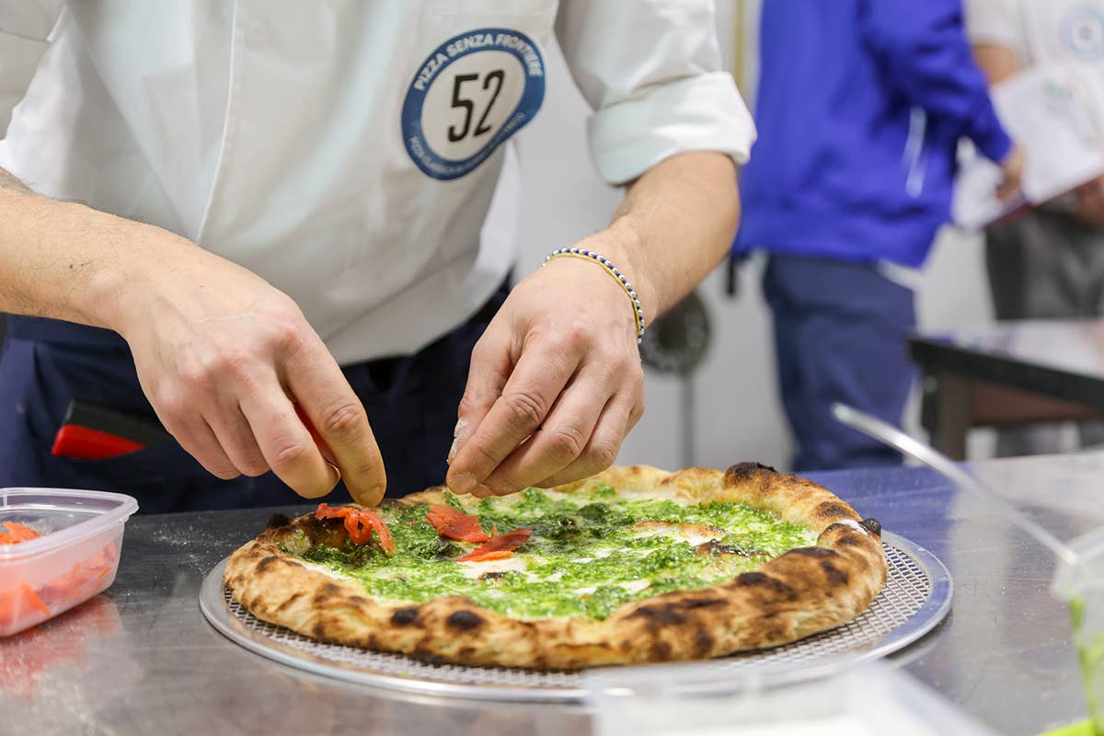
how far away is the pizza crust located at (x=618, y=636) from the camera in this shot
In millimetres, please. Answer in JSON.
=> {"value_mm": 773}
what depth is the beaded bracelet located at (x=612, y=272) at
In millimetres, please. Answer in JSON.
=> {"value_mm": 962}
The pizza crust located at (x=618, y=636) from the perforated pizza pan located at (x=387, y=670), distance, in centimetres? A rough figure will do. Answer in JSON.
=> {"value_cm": 10}
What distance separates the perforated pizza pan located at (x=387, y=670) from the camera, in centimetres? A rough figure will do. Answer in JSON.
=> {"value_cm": 78}
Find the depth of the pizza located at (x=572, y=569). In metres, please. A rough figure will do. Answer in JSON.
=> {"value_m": 0.89}
